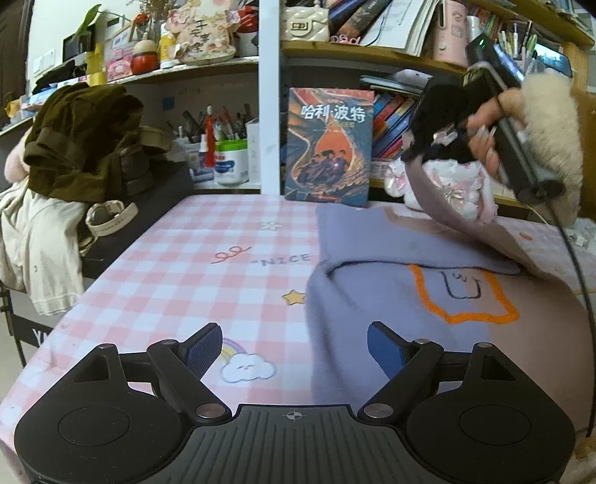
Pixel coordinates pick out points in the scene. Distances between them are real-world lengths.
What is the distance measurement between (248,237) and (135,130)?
357 mm

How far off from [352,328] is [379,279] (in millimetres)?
79

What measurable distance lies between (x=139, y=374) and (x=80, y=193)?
0.465 meters

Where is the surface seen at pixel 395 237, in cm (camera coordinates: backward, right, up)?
(-40.1, 14.2, 0.7)

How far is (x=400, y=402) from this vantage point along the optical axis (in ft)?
0.195

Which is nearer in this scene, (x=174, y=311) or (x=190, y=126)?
(x=174, y=311)

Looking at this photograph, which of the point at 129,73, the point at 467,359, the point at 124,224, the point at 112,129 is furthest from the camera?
the point at 129,73

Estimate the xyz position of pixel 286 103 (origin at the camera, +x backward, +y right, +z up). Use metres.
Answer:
(-0.533, -0.023, 0.282)

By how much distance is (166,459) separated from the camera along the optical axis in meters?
0.039

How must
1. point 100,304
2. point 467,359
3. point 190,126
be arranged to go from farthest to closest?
point 190,126 → point 100,304 → point 467,359

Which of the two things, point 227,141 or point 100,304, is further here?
point 227,141

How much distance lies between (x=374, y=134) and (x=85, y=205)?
2.010 ft

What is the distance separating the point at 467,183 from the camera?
485 mm

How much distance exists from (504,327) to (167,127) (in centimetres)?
90.5

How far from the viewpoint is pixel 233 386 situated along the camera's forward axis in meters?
0.200

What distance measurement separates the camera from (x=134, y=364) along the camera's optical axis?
7.9 cm

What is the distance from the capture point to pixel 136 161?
0.456 m

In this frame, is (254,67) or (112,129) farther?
(254,67)

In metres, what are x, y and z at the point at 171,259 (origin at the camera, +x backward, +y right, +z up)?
(-0.365, -0.172, -0.022)

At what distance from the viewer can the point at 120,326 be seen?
9.63 inches

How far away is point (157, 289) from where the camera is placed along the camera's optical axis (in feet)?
1.000

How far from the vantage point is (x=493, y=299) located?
0.287 meters

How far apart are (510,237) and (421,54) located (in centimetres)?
40.5
